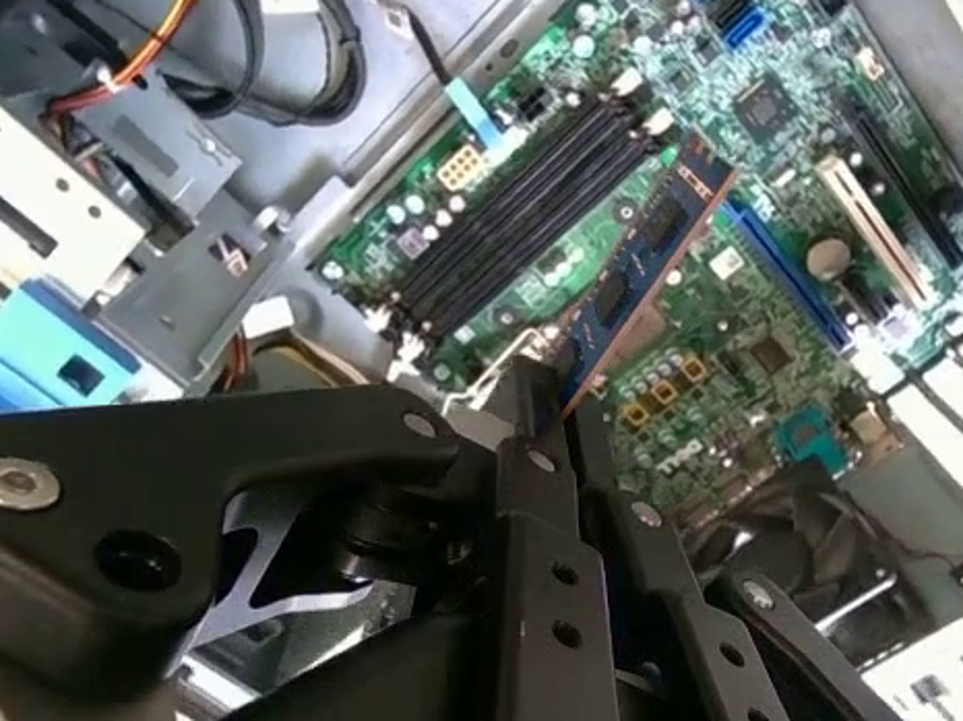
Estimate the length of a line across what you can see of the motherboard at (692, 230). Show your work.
True size ≈ 24.6 cm
Endpoints: (519, 62), (888, 421)
Apparent size = √((888 − 519)² + (421 − 62)²) = 515 px
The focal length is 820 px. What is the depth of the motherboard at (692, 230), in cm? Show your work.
Distance from the camera = focal length × true size ÷ apparent size = 820 × 24.6 ÷ 515 = 39.2 cm
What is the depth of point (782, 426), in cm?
42.6
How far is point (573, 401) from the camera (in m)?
0.146
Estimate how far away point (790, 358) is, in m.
0.408
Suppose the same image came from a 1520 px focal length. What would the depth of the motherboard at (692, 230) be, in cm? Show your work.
Distance from the camera = focal length × true size ÷ apparent size = 1520 × 24.6 ÷ 515 = 72.6 cm
